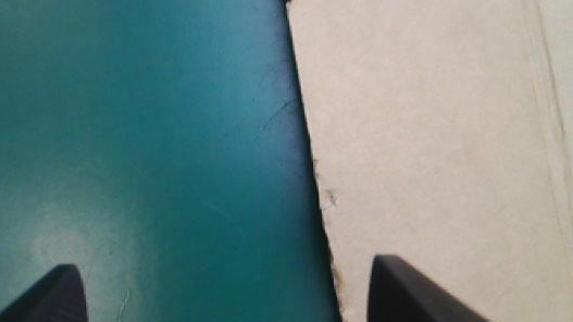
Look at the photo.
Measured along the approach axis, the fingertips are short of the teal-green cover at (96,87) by 0.144 m.
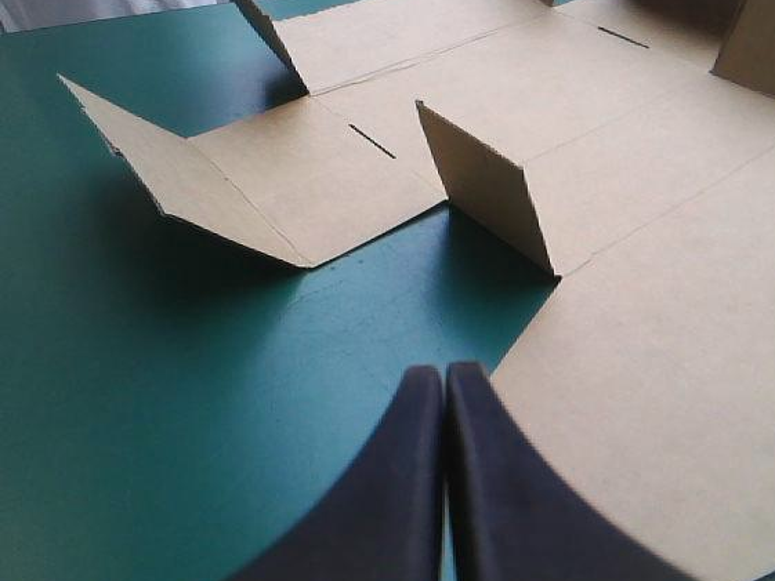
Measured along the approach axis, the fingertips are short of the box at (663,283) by 0.243 m.
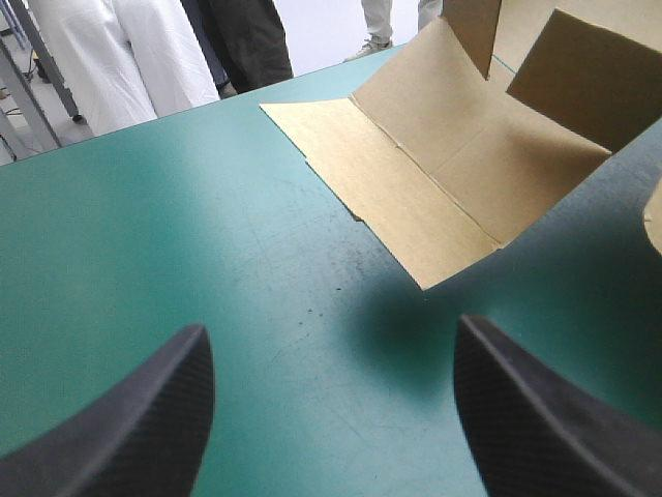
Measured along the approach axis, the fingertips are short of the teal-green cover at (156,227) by 0.380 m.
